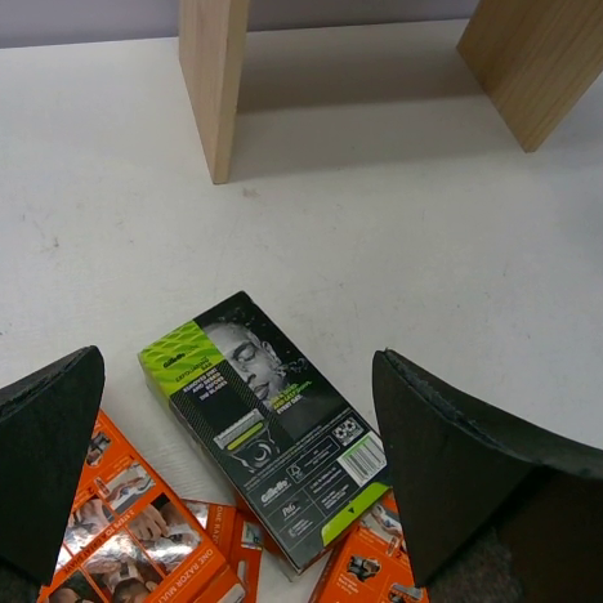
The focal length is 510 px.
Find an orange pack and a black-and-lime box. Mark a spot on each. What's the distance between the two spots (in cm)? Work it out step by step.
Orange pack: pixel (134, 548), depth: about 30.6 cm
Black-and-lime box: pixel (300, 455), depth: about 32.5 cm
Difference in the image plane: about 11.5 cm
Depth difference = 32.5 - 30.6 = 1.9 cm
Total distance = sqrt(difference in the image plane^2 + depth difference^2) = sqrt(11.5^2 + 1.9^2) = 11.7 cm
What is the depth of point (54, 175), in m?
0.496
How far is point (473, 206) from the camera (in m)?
0.551
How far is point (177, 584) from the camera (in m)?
0.300
